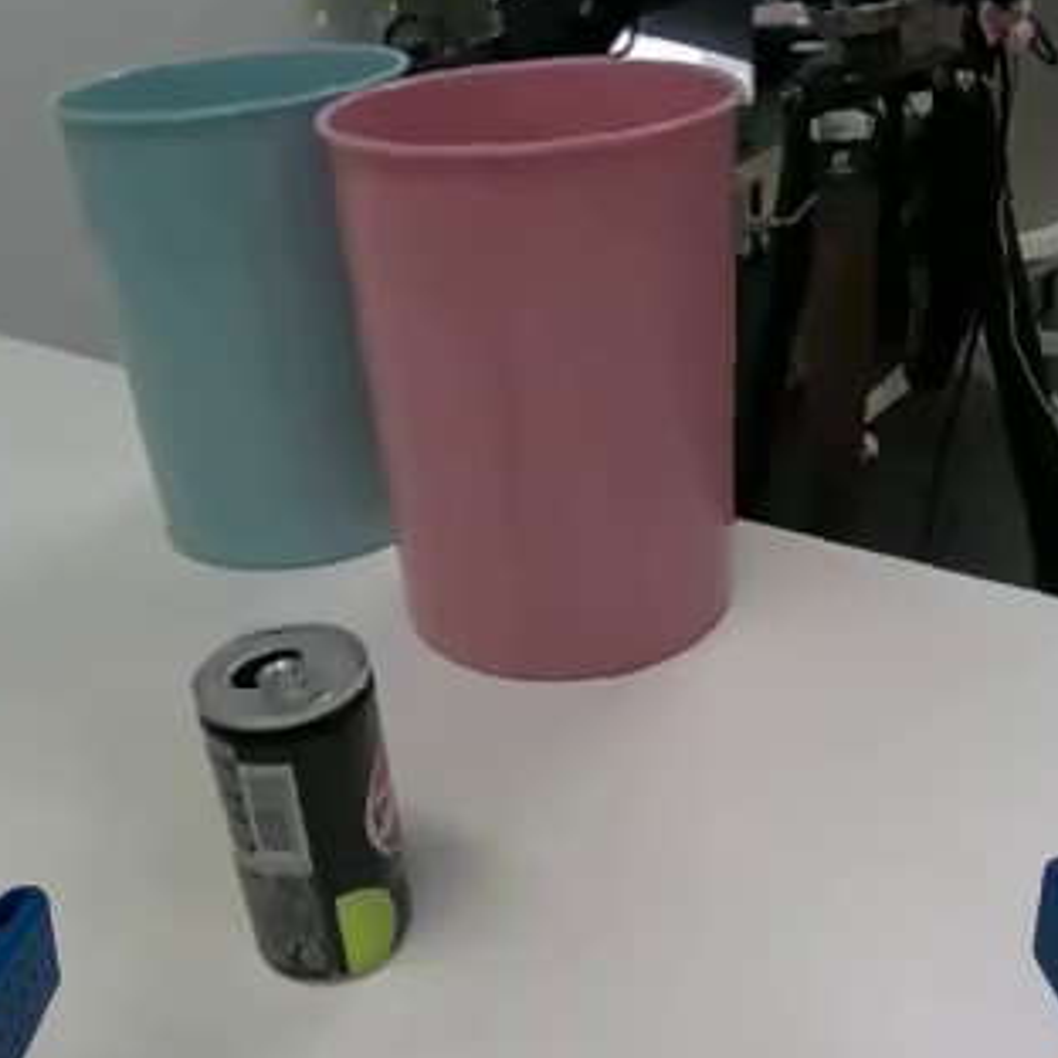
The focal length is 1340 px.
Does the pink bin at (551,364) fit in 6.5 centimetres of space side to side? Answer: No
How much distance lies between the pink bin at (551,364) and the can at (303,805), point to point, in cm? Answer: Around 18.7 centimetres
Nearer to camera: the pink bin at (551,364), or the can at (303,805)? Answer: The can
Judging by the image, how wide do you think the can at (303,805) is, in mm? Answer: Around 50 millimetres
